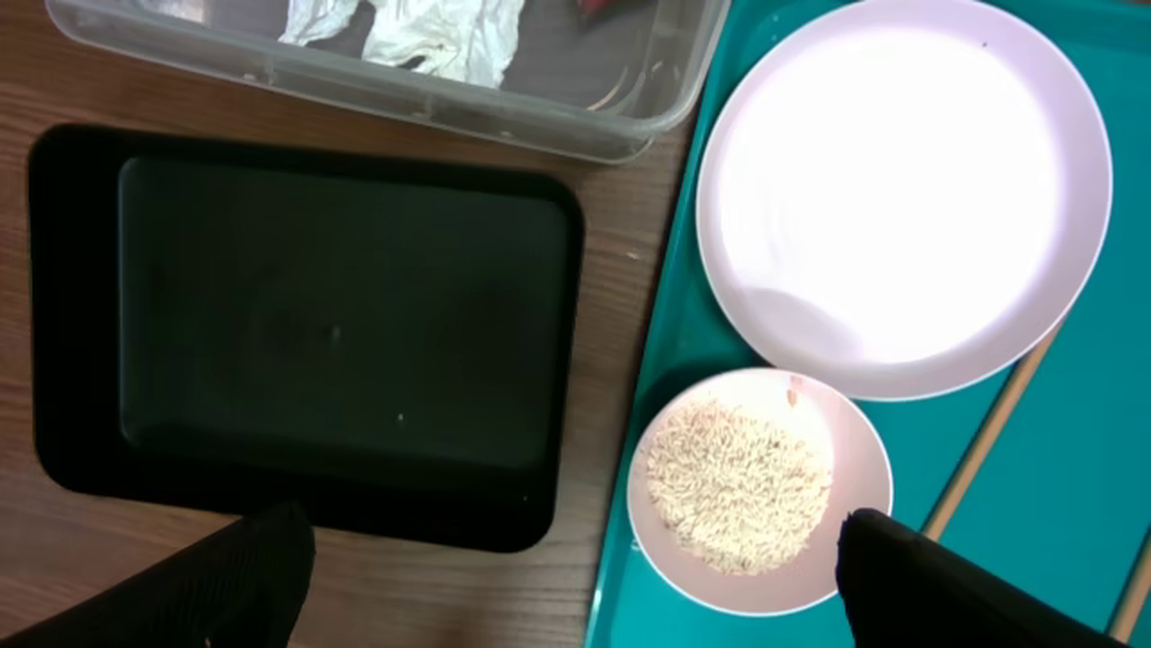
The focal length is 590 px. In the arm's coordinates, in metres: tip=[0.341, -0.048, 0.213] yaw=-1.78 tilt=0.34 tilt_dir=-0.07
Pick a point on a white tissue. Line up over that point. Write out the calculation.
White tissue: at (450, 36)
Spot straight below the gripper: (596, 341)
Gap right in the picture ≈ -0.070 m
Gap up in the picture ≈ 0.148 m
Picture right, in the arm's axes = (cos(yaw), sin(yaw)) = (cos(-1.78), sin(-1.78)) = (-0.208, -0.978)
Picture up, in the arm's axes = (-sin(yaw), cos(yaw)) = (0.978, -0.208)
Move = gap right * picture right + gap up * picture up = -0.070 * (-0.208, -0.978) + 0.148 * (0.978, -0.208) = (0.159, 0.038) m
Goal = tip + move = (0.341, -0.048) + (0.159, 0.038) = (0.500, -0.010) m
Length of the move = sqrt(0.159^2 + 0.038^2) = 0.163 m
Lined up to begin with (within 0.02 m)? 0.163 >= 0.02, so no
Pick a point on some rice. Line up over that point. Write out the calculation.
Rice: at (738, 461)
Spot straight below the gripper: (596, 341)
Gap right in the picture ≈ 0.075 m
Gap up in the picture ≈ -0.059 m
Picture right, in the arm's axes = (cos(yaw), sin(yaw)) = (cos(-1.78), sin(-1.78)) = (-0.208, -0.978)
Picture up, in the arm's axes = (-sin(yaw), cos(yaw)) = (0.978, -0.208)
Move = gap right * picture right + gap up * picture up = 0.075 * (-0.208, -0.978) + (-0.059) * (0.978, -0.208) = (-0.073, -0.061) m
Goal = tip + move = (0.341, -0.048) + (-0.073, -0.061) = (0.268, -0.109) m
Length of the move = sqrt((-0.073)^2 + (-0.061)^2) = 0.095 m
Lined up to begin with (within 0.02 m)? 0.095 >= 0.02, so no
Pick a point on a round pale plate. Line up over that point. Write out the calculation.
Round pale plate: at (905, 198)
Spot straight below the gripper: (596, 341)
Gap right in the picture ≈ 0.153 m
Gap up in the picture ≈ 0.075 m
Picture right, in the arm's axes = (cos(yaw), sin(yaw)) = (cos(-1.78), sin(-1.78)) = (-0.208, -0.978)
Picture up, in the arm's axes = (-sin(yaw), cos(yaw)) = (0.978, -0.208)
Move = gap right * picture right + gap up * picture up = 0.153 * (-0.208, -0.978) + 0.075 * (0.978, -0.208) = (0.042, -0.165) m
Goal = tip + move = (0.341, -0.048) + (0.042, -0.165) = (0.383, -0.213) m
Length of the move = sqrt(0.042^2 + (-0.165)^2) = 0.170 m
Lined up to begin with (within 0.02 m)? 0.170 >= 0.02, so no
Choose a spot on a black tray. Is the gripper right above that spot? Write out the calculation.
Black tray: at (306, 303)
Spot straight below the gripper: (596, 341)
Gap right in the picture ≈ -0.158 m
Gap up in the picture ≈ 0.018 m
Picture right, in the arm's axes = (cos(yaw), sin(yaw)) = (cos(-1.78), sin(-1.78)) = (-0.208, -0.978)
Picture up, in the arm's axes = (-sin(yaw), cos(yaw)) = (0.978, -0.208)
Move = gap right * picture right + gap up * picture up = -0.158 * (-0.208, -0.978) + 0.018 * (0.978, -0.208) = (0.050, 0.151) m
Goal = tip + move = (0.341, -0.048) + (0.050, 0.151) = (0.391, 0.103) m
Length of the move = sqrt(0.050^2 + 0.151^2) = 0.159 m
Lined up (within 0.02 m)? 0.159 >= 0.02, so no
